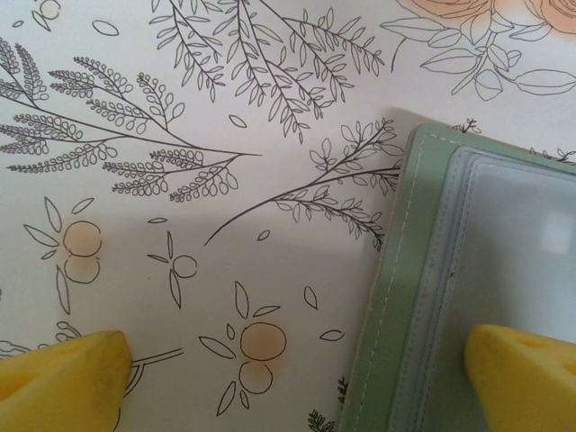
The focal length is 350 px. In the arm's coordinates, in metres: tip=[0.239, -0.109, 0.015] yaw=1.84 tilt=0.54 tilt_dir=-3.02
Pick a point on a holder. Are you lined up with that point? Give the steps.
Holder: pixel (407, 297)
Spot straight below the gripper: (296, 339)
Error right in the image ≈ 0.028 m
Error up in the image ≈ 0.012 m
Image right, in the arm's axes = (cos(yaw), sin(yaw)) = (cos(1.84), sin(1.84)) = (-0.266, 0.964)
Image up, in the arm's axes = (-sin(yaw), cos(yaw)) = (-0.964, -0.266)
Move = error right × image right + error up × image up = 0.028 × (-0.266, 0.964) + 0.012 × (-0.964, -0.266) = (-0.019, 0.024) m
New position = tip + move = (0.239, -0.109) + (-0.019, 0.024) = (0.220, -0.085) m
Length of the move = √((-0.019)² + 0.024²) = 0.031 m
Lined up (within 0.02 m)? 0.031 ≥ 0.02, so no
